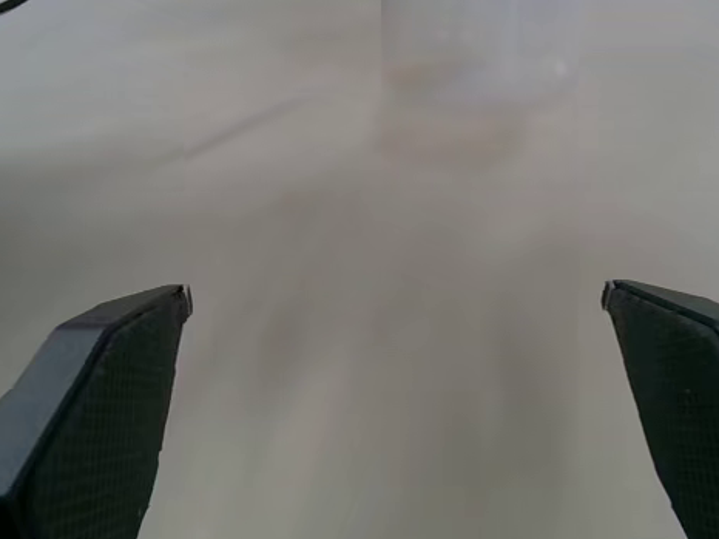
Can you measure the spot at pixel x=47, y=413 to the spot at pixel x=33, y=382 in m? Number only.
0.006
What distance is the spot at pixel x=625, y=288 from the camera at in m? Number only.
0.098
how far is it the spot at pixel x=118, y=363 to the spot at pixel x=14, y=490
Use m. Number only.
0.021
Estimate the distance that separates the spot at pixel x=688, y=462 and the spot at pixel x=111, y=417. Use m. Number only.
0.072
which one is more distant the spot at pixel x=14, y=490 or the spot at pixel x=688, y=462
spot at pixel x=688, y=462
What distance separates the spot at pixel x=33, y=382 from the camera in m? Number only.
0.065
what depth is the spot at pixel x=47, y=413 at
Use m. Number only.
0.062
